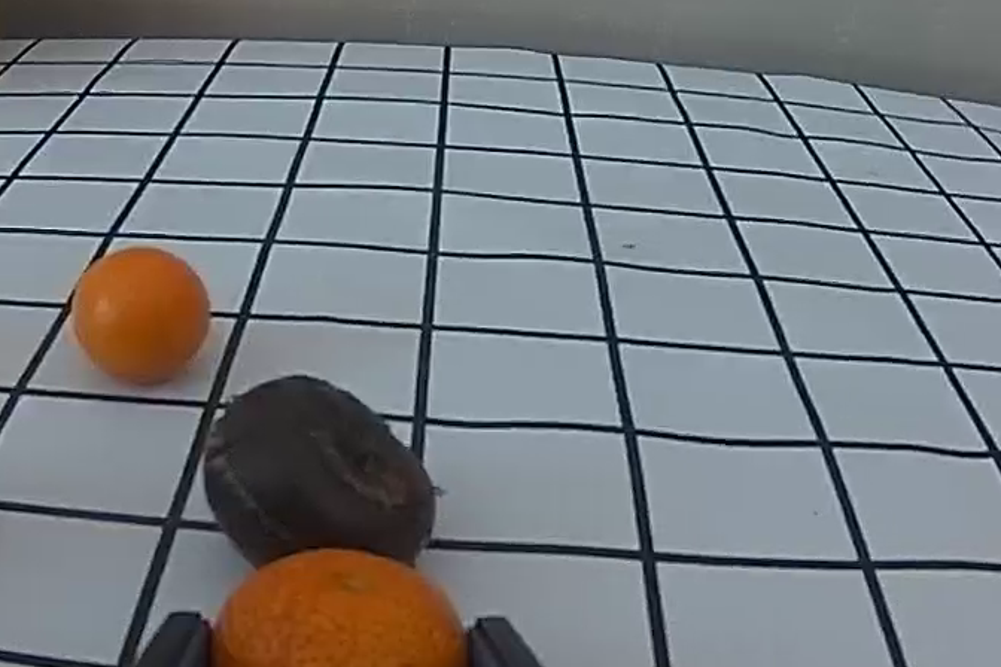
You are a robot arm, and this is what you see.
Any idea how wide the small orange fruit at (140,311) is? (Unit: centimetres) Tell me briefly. My estimate is 3.2cm.
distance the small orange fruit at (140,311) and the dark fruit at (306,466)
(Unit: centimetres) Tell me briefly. Approximately 7.4cm.
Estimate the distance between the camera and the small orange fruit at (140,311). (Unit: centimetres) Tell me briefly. The small orange fruit at (140,311) sits about 24.1cm away.
